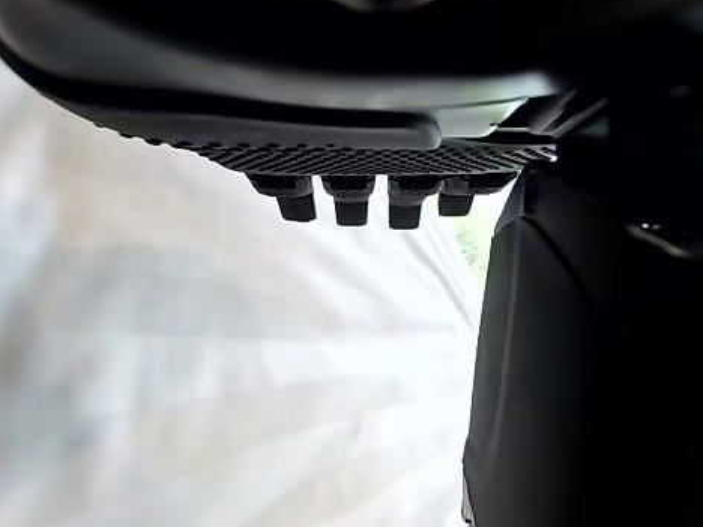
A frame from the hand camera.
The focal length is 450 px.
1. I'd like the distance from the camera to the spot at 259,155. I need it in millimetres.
81
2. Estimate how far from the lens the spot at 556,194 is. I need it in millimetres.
55
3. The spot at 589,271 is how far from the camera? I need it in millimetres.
48
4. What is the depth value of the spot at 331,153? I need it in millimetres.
77
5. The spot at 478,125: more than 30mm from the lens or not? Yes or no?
Yes
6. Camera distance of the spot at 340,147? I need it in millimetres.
72
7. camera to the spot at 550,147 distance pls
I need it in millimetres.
67
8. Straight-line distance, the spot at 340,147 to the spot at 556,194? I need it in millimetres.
34
